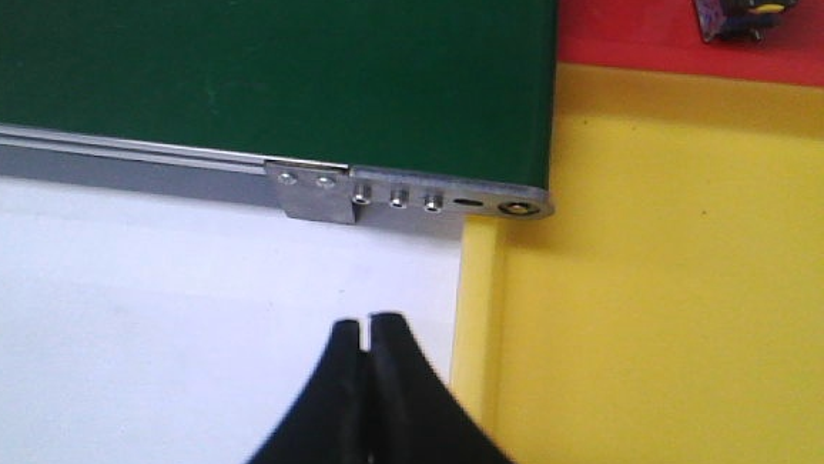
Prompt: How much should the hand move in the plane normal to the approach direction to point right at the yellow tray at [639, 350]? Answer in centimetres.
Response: 11.6 cm right, 10.7 cm down

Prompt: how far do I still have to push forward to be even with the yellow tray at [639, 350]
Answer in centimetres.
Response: about 16.6 cm

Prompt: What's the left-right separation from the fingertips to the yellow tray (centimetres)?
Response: 11.6 cm right

